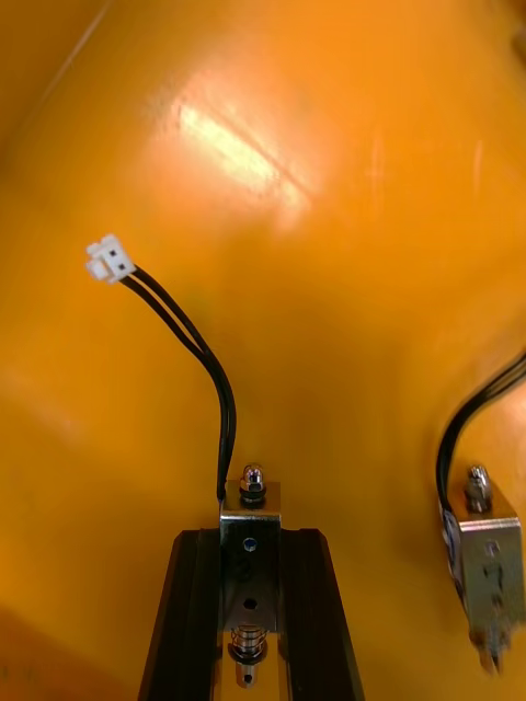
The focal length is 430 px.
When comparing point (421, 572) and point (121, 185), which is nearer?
point (121, 185)

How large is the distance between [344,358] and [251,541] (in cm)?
4.7

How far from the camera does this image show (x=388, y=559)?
11.5 centimetres

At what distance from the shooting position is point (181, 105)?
0.093m

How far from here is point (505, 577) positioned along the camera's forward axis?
98 millimetres

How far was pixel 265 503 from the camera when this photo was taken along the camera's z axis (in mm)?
97

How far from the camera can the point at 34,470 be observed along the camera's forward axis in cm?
10.9

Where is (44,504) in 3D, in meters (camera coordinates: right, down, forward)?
(-0.054, 0.043, 0.111)

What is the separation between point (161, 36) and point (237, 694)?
17.1 cm

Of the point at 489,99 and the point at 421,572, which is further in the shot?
the point at 421,572

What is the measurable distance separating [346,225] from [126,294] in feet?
0.175

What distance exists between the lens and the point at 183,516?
11.2cm

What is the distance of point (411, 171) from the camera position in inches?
3.76

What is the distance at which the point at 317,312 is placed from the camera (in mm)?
102

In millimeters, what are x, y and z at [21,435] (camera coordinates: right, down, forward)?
(-58, 24, 107)

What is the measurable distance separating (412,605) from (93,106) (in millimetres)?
150

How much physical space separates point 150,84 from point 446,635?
0.161m

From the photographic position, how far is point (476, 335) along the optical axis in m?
0.103

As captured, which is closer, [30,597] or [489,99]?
[489,99]

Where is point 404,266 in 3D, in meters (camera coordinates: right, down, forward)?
(0.035, -0.017, 0.100)
